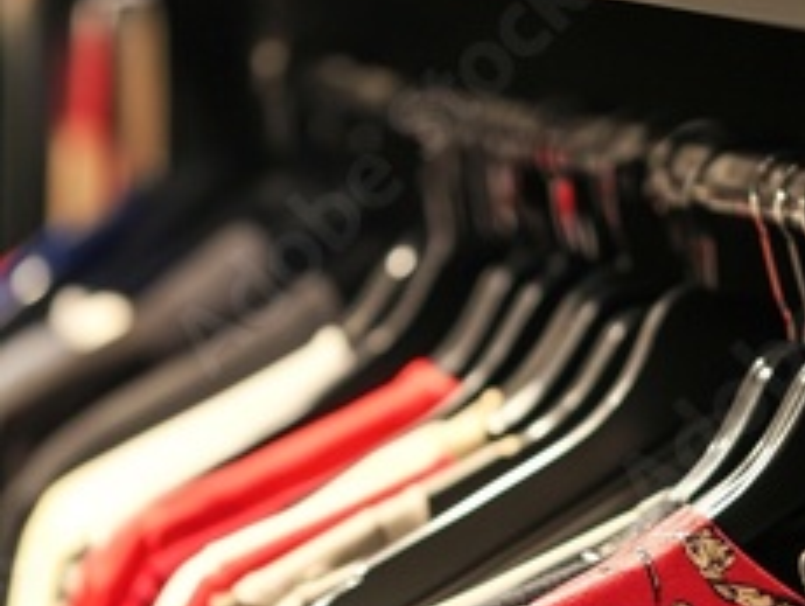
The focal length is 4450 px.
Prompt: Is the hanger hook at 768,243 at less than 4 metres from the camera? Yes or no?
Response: Yes.

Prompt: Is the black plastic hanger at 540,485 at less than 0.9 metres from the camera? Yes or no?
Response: No.

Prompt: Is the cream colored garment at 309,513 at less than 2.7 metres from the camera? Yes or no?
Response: Yes.

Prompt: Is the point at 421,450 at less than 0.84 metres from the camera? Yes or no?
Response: No.

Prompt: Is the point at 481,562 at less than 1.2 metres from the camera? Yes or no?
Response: No.

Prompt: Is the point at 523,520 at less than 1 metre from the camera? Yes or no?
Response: No.

